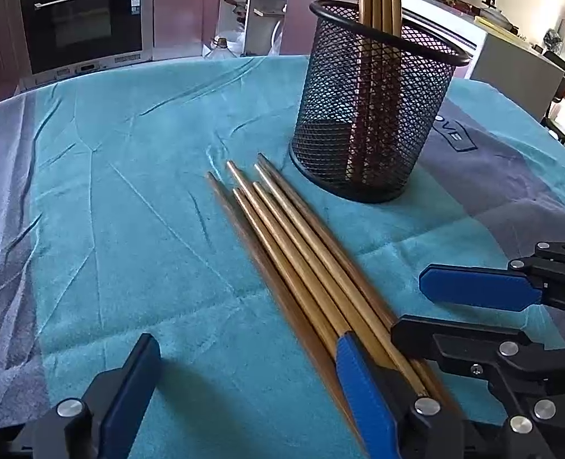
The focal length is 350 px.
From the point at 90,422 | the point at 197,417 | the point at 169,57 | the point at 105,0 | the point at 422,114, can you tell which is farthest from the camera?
the point at 169,57

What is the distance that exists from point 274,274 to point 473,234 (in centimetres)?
13.5

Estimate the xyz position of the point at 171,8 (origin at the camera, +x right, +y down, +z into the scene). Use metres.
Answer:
(-0.667, -1.441, 1.805)

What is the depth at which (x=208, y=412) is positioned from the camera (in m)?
0.105

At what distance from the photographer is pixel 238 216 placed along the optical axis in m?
0.168

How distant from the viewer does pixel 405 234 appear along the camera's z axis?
184mm

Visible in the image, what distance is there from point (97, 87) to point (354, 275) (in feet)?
0.767

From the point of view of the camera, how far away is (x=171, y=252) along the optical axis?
14.8 centimetres

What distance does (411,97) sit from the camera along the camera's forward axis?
151mm

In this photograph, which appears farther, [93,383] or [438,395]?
[438,395]

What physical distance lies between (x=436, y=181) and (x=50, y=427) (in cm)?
24.9

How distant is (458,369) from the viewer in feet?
0.327

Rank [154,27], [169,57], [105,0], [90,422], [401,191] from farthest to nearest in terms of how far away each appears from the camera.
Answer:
1. [169,57]
2. [154,27]
3. [105,0]
4. [401,191]
5. [90,422]

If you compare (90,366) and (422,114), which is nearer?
(90,366)

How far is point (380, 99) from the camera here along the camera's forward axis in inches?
6.06

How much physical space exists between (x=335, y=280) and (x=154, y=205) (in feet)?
0.313

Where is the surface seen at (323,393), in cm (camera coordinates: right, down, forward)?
(1.6, 6.0, 11.7)

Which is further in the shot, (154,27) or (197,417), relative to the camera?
(154,27)

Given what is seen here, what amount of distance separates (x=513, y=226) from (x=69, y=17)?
91.32 inches

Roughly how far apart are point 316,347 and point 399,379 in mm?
44

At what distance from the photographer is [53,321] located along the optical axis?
0.370 ft

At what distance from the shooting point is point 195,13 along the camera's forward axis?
191.3 cm

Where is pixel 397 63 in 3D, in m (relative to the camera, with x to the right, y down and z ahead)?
(0.053, -0.075, 0.137)
